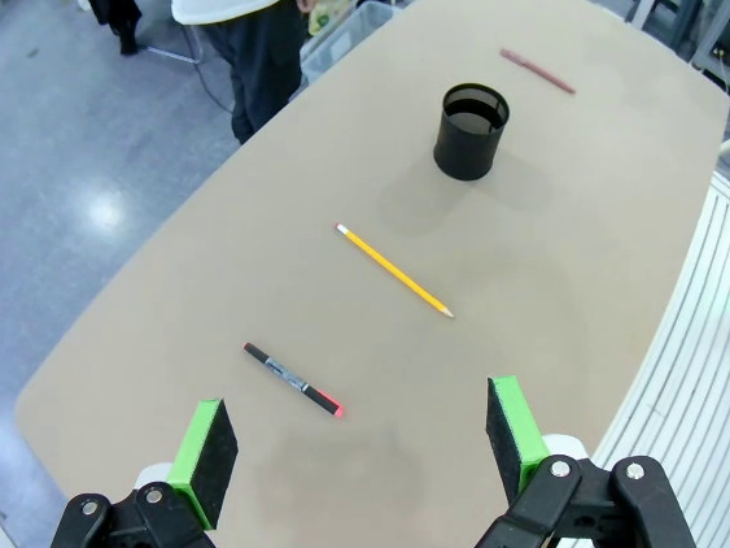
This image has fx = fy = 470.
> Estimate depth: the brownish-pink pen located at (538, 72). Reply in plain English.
Roughly 68.4 cm from the viewpoint.
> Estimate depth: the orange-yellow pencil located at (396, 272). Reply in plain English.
Roughly 56.0 cm from the viewpoint.
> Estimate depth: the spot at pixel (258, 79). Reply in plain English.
Roughly 119.5 cm from the viewpoint.
